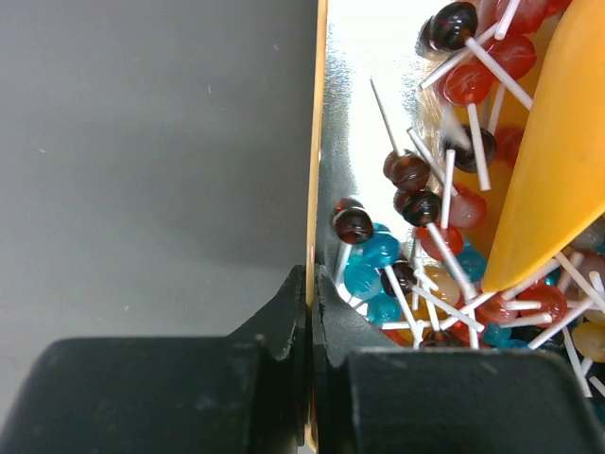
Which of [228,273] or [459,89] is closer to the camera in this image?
[459,89]

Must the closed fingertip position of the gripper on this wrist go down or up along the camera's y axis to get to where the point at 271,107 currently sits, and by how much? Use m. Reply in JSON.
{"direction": "up", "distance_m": 0.063}

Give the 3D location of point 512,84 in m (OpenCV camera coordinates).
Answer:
(0.065, -0.045, 0.116)

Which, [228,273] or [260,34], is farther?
[228,273]

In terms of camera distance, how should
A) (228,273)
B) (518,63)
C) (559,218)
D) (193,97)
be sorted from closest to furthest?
(559,218) < (518,63) < (193,97) < (228,273)

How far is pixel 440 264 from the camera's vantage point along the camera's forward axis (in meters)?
0.147

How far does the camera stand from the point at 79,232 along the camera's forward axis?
0.158m

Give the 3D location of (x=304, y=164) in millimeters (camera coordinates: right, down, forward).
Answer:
(-1, -24, 142)

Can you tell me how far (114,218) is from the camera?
0.509 ft

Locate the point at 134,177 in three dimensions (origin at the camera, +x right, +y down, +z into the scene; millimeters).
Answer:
(-70, -20, 148)

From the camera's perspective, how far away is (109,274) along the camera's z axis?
0.165 metres

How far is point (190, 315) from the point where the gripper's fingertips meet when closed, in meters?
0.062

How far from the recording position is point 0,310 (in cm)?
17.5

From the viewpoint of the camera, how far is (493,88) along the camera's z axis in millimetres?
124

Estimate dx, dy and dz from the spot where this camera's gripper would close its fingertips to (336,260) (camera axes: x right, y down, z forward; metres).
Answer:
(0.011, -0.006, 0.003)

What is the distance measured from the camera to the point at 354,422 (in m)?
0.032

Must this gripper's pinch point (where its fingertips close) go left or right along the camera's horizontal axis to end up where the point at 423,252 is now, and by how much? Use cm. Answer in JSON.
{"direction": "right", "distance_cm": 4.5}

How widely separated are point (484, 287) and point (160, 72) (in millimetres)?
133

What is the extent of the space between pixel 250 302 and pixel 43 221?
0.314ft

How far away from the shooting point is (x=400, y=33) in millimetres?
122

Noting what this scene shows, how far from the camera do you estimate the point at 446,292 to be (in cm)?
15.0

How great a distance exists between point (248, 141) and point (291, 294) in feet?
0.209

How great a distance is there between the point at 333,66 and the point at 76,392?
12.2cm

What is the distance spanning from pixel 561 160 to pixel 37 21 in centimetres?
17.2

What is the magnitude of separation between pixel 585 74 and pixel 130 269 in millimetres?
171

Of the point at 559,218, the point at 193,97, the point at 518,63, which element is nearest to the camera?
the point at 559,218
